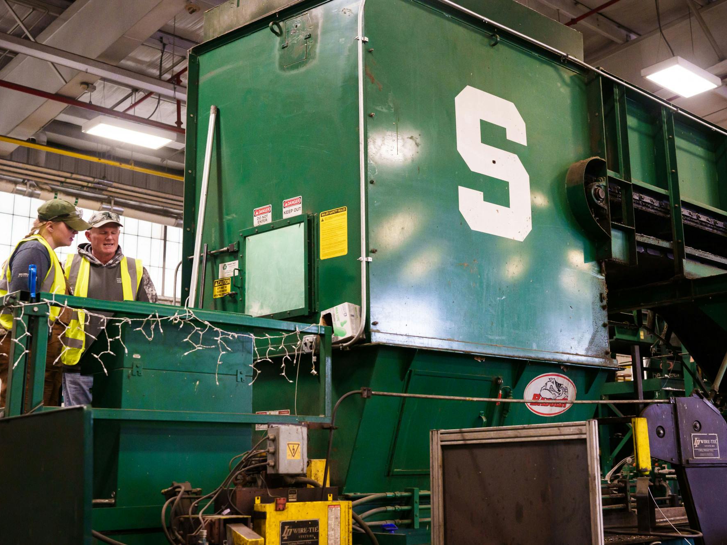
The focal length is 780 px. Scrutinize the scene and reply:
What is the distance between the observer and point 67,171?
14.1 meters

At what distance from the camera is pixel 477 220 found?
494 centimetres

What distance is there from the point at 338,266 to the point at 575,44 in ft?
9.80

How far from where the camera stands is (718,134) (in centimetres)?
721

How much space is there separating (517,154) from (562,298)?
104cm

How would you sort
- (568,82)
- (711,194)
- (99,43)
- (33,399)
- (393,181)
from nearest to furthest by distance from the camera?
1. (33,399)
2. (393,181)
3. (568,82)
4. (711,194)
5. (99,43)

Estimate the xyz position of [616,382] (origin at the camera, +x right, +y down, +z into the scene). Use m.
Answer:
(2.50, 1.09, 7.68)

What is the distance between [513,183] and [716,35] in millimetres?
6616

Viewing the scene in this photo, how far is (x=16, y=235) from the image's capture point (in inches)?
536

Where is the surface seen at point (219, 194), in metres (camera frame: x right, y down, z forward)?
(-0.98, -0.53, 5.27)

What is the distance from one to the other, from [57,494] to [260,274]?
229cm

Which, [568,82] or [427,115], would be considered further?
[568,82]

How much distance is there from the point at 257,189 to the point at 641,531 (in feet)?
9.97

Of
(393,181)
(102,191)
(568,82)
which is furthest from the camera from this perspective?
(102,191)

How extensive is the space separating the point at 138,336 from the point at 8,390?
62cm

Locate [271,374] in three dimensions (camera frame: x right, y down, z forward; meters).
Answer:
(-0.56, 0.62, 4.73)

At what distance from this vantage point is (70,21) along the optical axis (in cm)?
965

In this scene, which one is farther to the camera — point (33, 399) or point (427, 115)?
point (427, 115)

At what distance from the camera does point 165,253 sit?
15517mm

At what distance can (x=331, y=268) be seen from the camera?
4484 millimetres

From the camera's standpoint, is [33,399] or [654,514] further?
[654,514]

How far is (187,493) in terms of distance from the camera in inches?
131

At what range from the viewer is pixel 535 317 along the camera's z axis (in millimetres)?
5168
